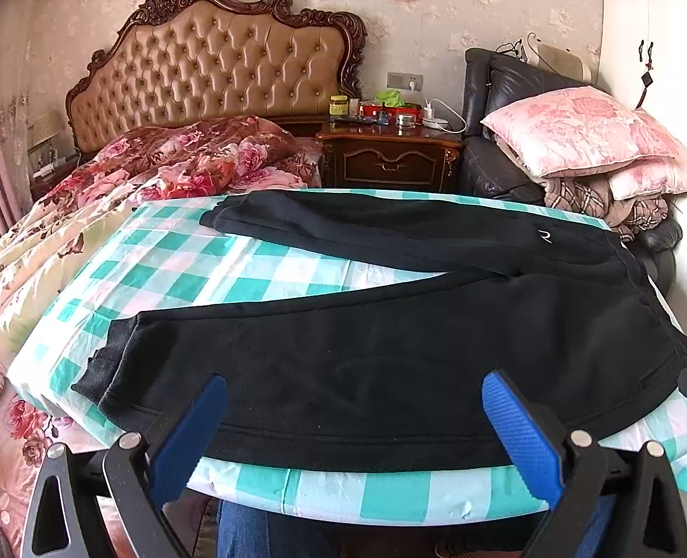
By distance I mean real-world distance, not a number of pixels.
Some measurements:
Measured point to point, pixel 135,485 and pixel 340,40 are 1.56 m apart.
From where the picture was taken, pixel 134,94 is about 1.29 m away.
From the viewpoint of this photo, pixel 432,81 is 1.24 m away.
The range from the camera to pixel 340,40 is 1.11 m.
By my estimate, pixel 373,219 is 0.50 m from the camera.
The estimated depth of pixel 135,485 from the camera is 0.05 m.
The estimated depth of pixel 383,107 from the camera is 1.18 m.
